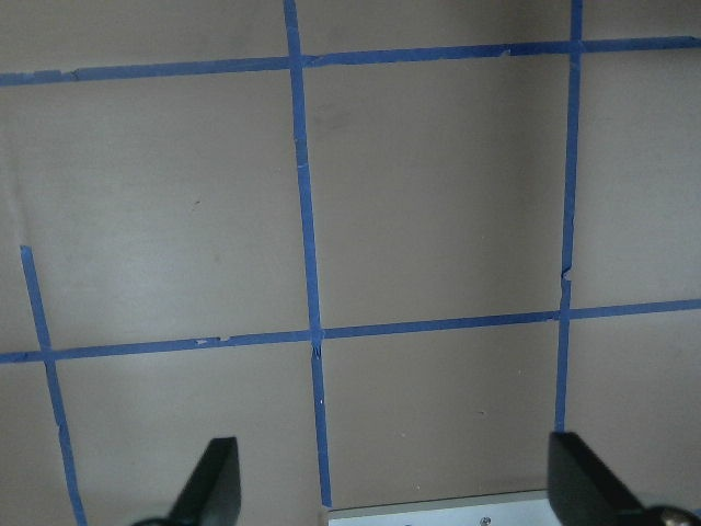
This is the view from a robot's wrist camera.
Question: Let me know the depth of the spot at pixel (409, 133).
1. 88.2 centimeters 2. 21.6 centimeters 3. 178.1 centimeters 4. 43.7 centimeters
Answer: 4

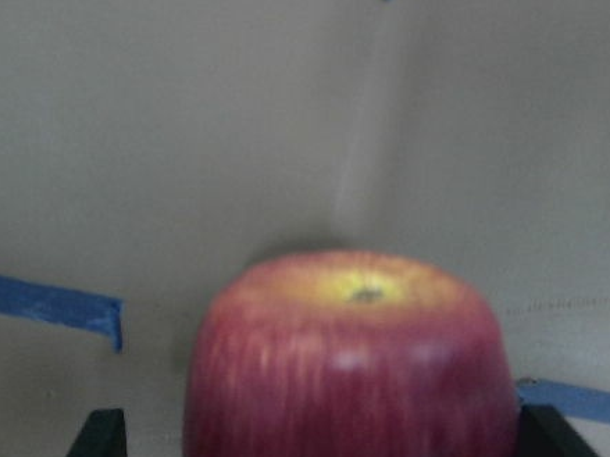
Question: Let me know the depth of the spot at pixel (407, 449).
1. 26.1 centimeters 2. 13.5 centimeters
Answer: 2

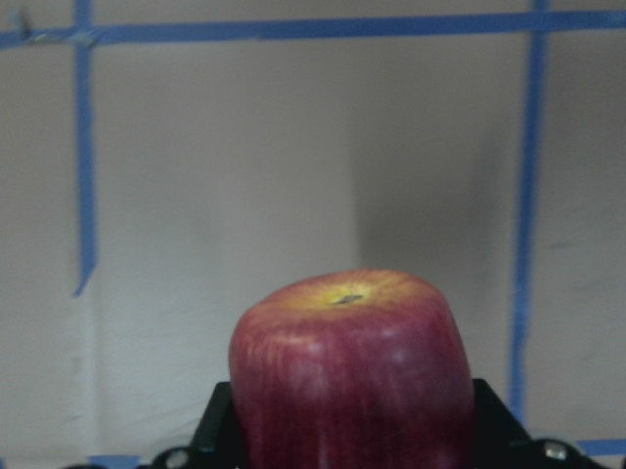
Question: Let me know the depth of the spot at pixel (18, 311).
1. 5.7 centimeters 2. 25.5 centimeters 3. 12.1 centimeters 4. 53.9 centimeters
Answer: 2

